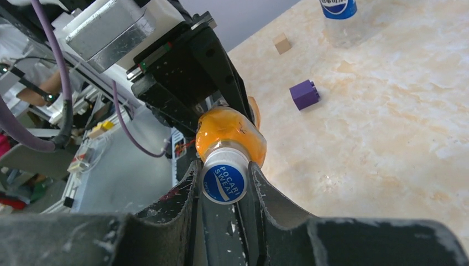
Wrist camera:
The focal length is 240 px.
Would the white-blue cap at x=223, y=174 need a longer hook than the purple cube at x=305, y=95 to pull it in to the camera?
no
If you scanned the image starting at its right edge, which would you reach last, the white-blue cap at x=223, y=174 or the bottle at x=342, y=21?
the white-blue cap
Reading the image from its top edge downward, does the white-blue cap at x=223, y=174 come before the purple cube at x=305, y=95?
no
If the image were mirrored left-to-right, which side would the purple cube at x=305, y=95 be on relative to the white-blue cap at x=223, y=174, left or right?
left
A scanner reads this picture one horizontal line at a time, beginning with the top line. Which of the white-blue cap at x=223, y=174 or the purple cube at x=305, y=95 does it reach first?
the purple cube
